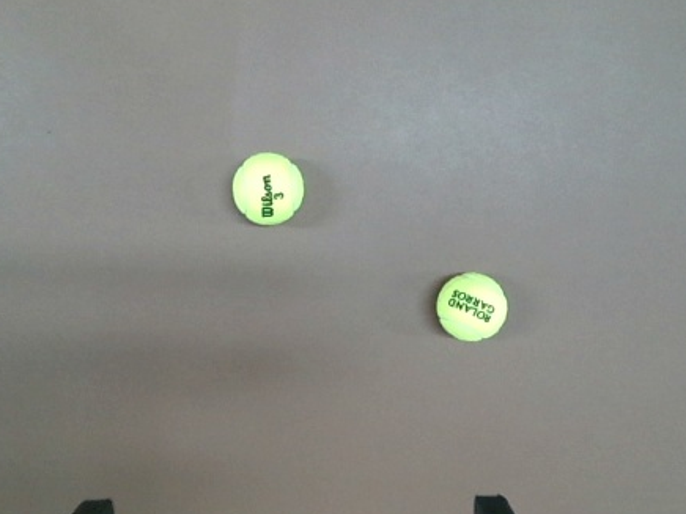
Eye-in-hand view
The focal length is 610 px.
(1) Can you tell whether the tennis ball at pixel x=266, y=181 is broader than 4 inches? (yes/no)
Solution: No
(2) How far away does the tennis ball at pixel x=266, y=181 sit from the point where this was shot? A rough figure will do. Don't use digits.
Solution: Twenty-two inches
